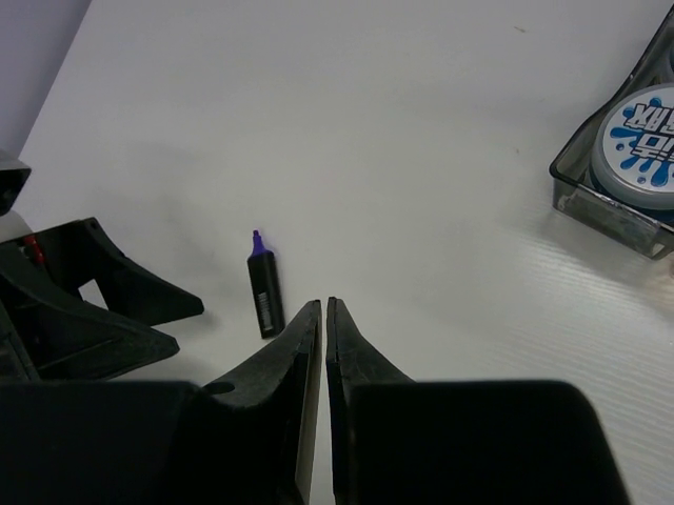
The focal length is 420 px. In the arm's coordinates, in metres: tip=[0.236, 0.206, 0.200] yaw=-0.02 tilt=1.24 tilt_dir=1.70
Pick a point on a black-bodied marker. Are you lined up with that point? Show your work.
Black-bodied marker: pixel (265, 286)
Spot straight below the gripper: (435, 354)
Error right in the picture ~ -0.134 m
Error up in the picture ~ 0.062 m
Picture right, in the arm's axes = (cos(yaw), sin(yaw)) = (cos(-0.02), sin(-0.02)) = (1.000, -0.020)
Picture up, in the arm's axes = (-sin(yaw), cos(yaw)) = (0.020, 1.000)
Move = error right * picture right + error up * picture up = -0.134 * (1.000, -0.020) + 0.062 * (0.020, 1.000) = (-0.133, 0.065) m
Target = tip + move = (0.236, 0.206) + (-0.133, 0.065) = (0.103, 0.271) m
Distance to move = sqrt((-0.133)**2 + 0.065**2) = 0.148 m
Lined up (within 0.02 m)? 0.148 >= 0.02, so no
